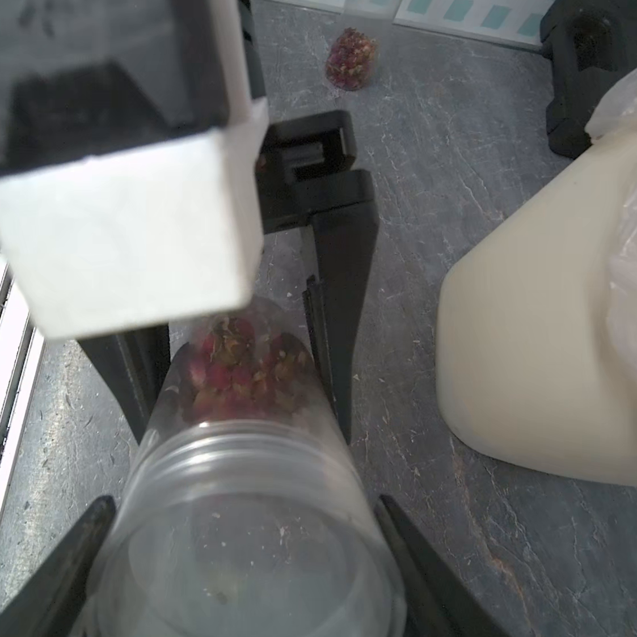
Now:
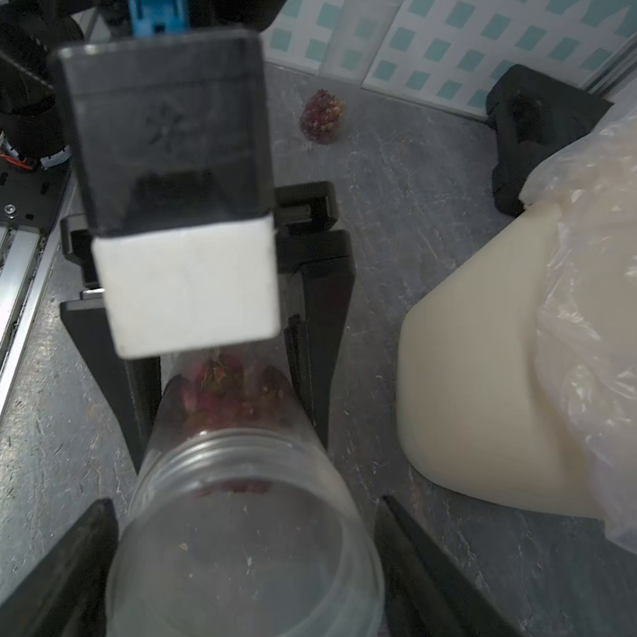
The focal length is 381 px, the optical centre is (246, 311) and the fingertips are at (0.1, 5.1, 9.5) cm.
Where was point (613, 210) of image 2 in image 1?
out of view
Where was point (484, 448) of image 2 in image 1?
[538, 417]
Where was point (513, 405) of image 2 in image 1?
[576, 369]
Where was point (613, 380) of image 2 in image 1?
out of view
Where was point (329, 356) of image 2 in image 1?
[349, 322]
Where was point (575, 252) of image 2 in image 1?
out of view
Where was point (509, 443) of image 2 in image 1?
[570, 412]
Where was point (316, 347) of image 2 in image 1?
[333, 313]
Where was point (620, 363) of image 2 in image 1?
out of view
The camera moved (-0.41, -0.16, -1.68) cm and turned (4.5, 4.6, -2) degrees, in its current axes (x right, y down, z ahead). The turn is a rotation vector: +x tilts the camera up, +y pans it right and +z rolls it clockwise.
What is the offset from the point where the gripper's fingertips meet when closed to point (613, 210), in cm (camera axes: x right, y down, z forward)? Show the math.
Match in image 1: out of view, so can't triangulate
Depth ≈ 18.3 cm
Right of the camera ≈ 17.7 cm
Down from the camera ≈ -4.5 cm
Offset = (right, down, depth) - fingertips = (17.7, -4.5, 18.3) - (0.1, 5.1, 9.5) = (17.6, -9.6, 8.8) cm
Is that point where the fingertips would close? no
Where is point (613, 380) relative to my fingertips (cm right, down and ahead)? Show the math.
Match in image 1: out of view, so can't triangulate
Depth ≈ 15.7 cm
Right of the camera ≈ 15.2 cm
Down from the camera ≈ 2.7 cm
Offset = (right, down, depth) - fingertips = (15.2, 2.7, 15.7) - (0.1, 5.1, 9.5) = (15.1, -2.4, 6.2) cm
Is that point where the fingertips would close? no
